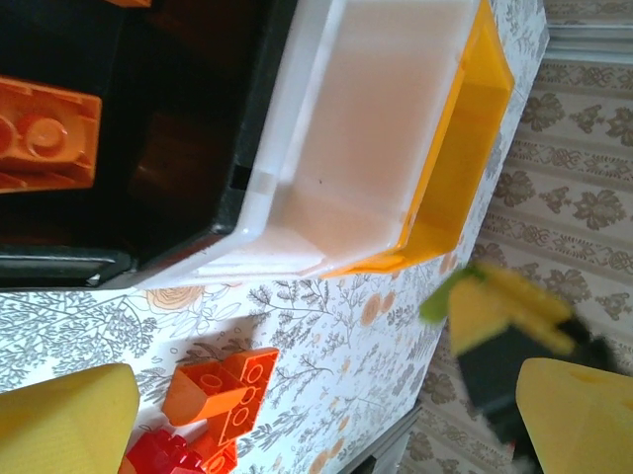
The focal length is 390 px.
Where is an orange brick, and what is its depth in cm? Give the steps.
Pixel: (45, 138)
Endpoints: (50, 87), (50, 190)
Size in pixels = 190 - 87 = 103 px
True size ≈ 3.1 cm
Depth = focal length * true size / size in pixels = 390 * 3.1 / 103 = 11.7 cm
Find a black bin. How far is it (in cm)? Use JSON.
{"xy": [189, 118], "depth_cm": 11.7}
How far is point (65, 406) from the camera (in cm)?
7.0
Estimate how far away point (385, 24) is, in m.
0.21
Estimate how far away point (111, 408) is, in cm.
8.4
